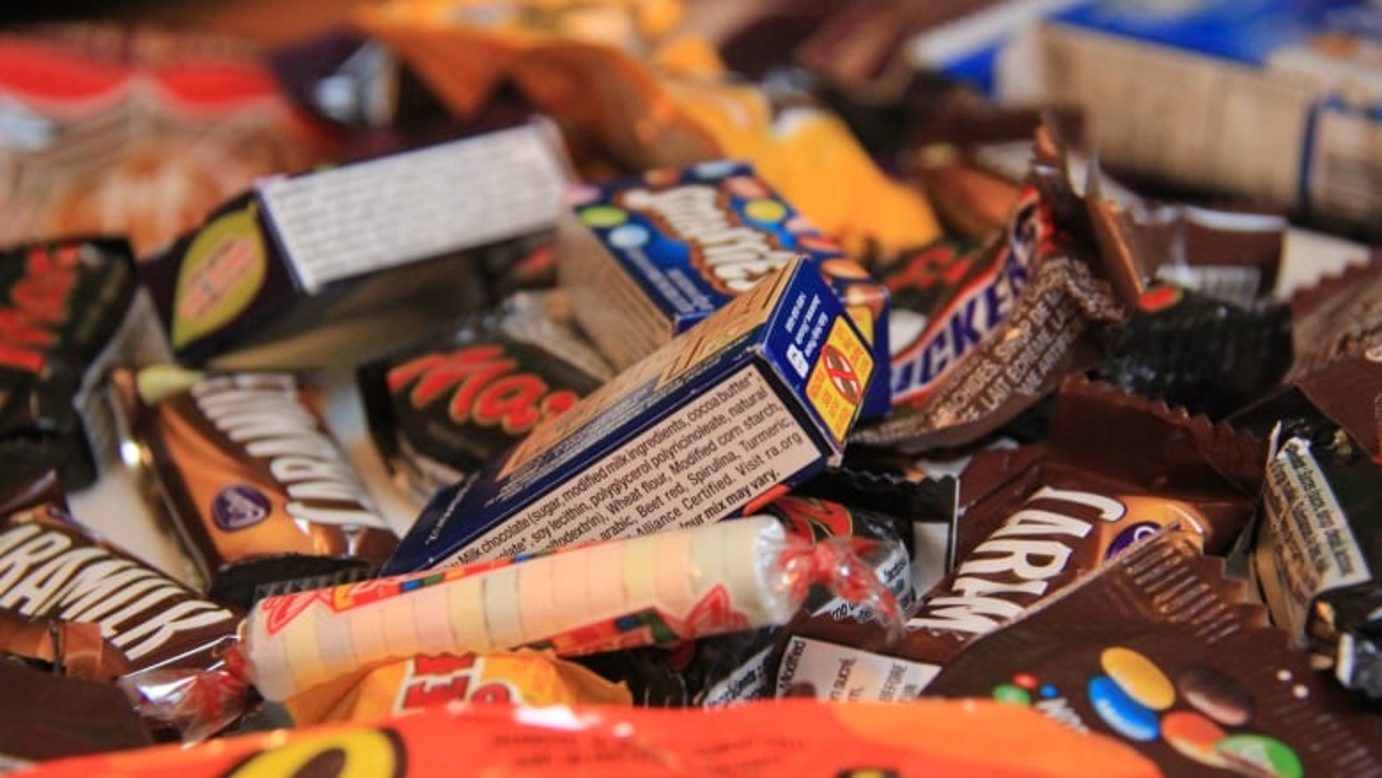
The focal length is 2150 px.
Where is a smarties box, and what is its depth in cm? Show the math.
Pixel: (670, 433)
Opposite edges: (383, 571), (861, 337)
Size in the image = √((861 - 383)² + (571 - 337)²) = 532 px
True size ≈ 5.2 cm
Depth = focal length · true size / size in the image = 2150 · 5.2 / 532 = 21.0 cm
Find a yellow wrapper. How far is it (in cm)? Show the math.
Pixel: (458, 686)
Opposite edges: (284, 704), (624, 686)
Size in the image = √((624 - 284)² + (704 - 686)²) = 340 px
True size ≈ 3.2 cm
Depth = focal length · true size / size in the image = 2150 · 3.2 / 340 = 20.2 cm
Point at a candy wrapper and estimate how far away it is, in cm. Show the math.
Pixel: (525, 608)
Opposite edges: (126, 683), (854, 555)
Size in the image = √((854 - 126)² + (683 - 555)²) = 739 px
True size ≈ 6.9 cm
Depth = focal length · true size / size in the image = 2150 · 6.9 / 739 = 20.1 cm
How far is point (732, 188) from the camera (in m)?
0.27
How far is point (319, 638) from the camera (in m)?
0.20
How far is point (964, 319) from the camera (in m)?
0.25
